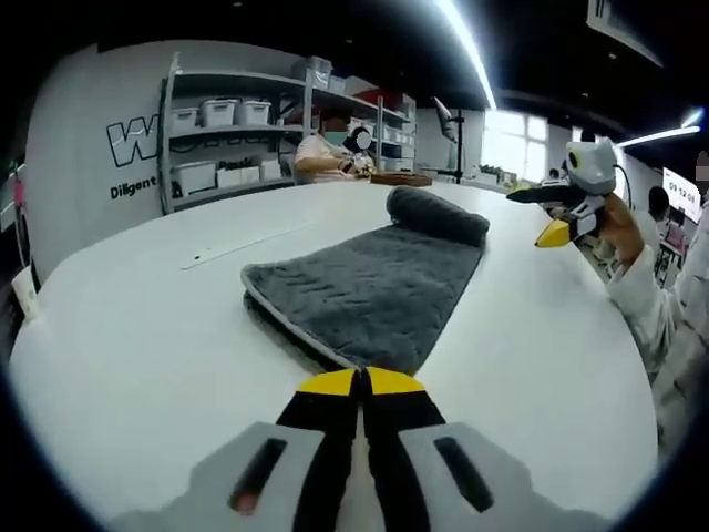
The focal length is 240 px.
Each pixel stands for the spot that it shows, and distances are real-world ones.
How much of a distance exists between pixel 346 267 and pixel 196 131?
2.002 meters

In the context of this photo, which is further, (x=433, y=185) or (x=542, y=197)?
(x=433, y=185)

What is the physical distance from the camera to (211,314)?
0.183 meters

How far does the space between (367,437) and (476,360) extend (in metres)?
0.097

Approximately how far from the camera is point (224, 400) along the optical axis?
0.108 m

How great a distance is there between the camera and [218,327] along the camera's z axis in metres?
0.169

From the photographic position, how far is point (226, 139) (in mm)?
2057

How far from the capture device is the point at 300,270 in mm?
230

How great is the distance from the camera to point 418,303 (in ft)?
0.615

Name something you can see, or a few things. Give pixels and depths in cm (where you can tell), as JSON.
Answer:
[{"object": "towel", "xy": [371, 290], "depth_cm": 19.8}, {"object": "person", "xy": [327, 155], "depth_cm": 141.2}, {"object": "big white table", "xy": [144, 334]}]

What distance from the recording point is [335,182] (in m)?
1.293

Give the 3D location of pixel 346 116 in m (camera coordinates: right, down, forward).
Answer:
(-0.093, -1.049, 1.413)

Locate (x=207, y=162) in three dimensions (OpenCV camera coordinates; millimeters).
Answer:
(-1410, -959, 1683)

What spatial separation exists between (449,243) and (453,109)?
255.62 inches

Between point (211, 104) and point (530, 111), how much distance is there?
6.628 meters

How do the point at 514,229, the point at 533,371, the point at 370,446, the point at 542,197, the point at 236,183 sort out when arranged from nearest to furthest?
1. the point at 370,446
2. the point at 533,371
3. the point at 542,197
4. the point at 514,229
5. the point at 236,183

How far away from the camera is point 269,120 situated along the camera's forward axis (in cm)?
241.1

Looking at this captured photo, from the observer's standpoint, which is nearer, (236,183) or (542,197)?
(542,197)
